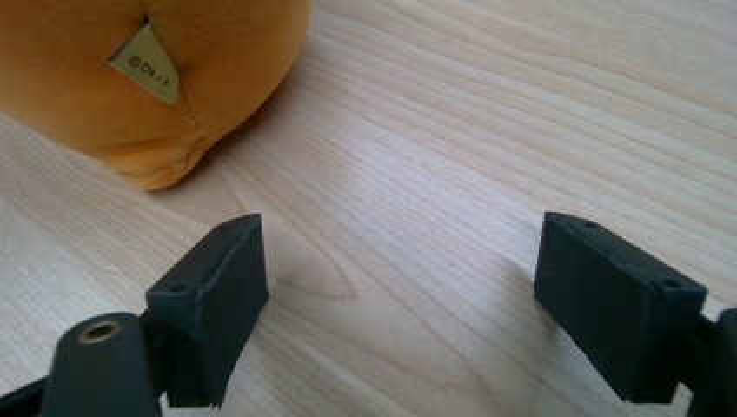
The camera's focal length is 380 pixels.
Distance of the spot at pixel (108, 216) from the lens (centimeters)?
12 cm
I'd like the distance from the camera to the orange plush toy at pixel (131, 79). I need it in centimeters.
8 cm
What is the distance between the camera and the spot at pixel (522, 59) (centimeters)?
15 cm
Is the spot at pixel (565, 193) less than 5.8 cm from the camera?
no
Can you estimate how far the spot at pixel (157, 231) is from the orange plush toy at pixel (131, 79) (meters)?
0.05 m
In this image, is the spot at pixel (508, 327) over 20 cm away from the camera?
no
